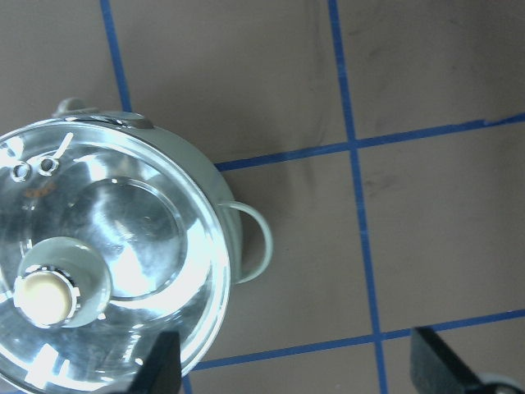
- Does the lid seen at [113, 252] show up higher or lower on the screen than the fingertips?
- Higher
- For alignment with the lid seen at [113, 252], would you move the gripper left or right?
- Left
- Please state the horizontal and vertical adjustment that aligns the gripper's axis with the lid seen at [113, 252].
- Left by 17.2 cm, down by 2.2 cm
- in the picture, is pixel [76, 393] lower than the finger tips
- Yes
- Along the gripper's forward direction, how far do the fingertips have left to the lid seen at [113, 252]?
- 23.9 cm
